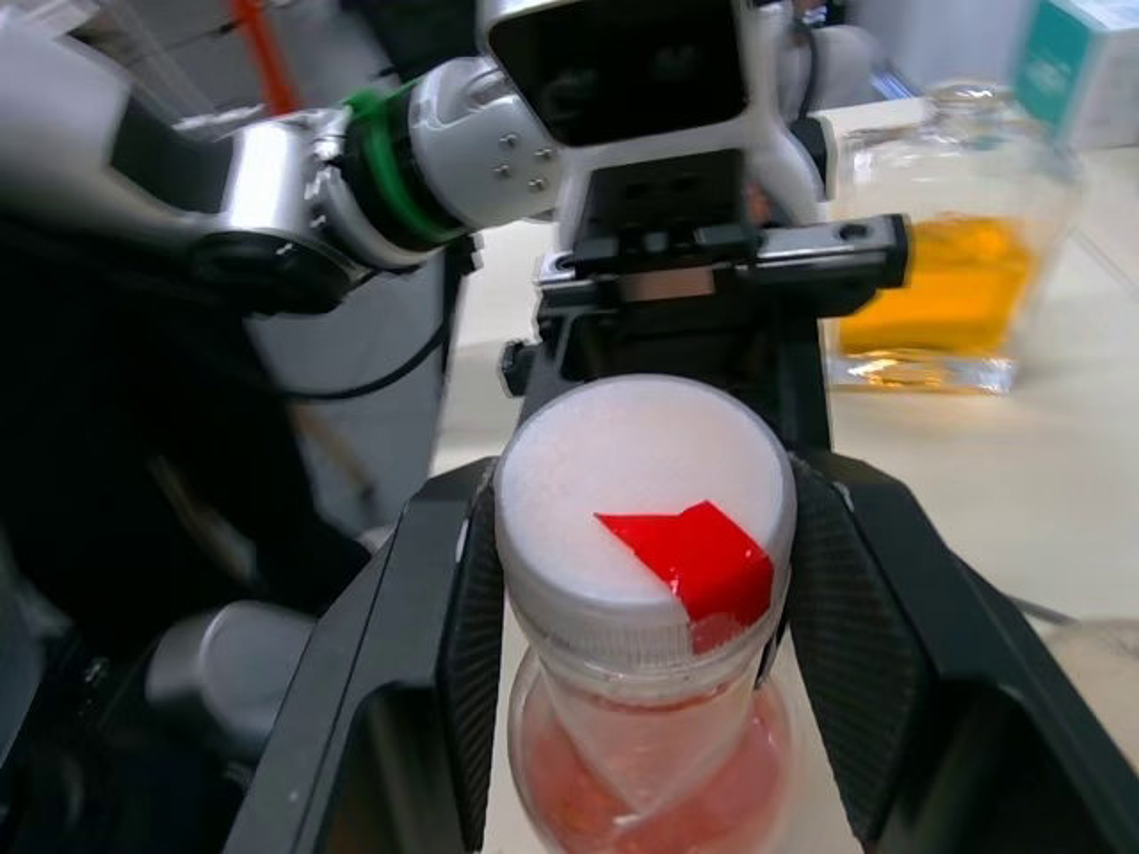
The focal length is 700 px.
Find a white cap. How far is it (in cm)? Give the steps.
Location: (627, 445)
Edge pixels: (496, 530), (793, 518)
Size in pixels = √((793 − 496)² + (530 − 518)²) = 297 px
True size ≈ 3.4 cm
Depth = focal length × true size ÷ size in pixels = 700 × 3.4 ÷ 297 = 8.0 cm
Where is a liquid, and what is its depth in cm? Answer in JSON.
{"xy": [954, 310], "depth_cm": 31.9}
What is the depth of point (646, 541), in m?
0.077
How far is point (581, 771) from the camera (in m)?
0.109
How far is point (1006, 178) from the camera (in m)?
0.286
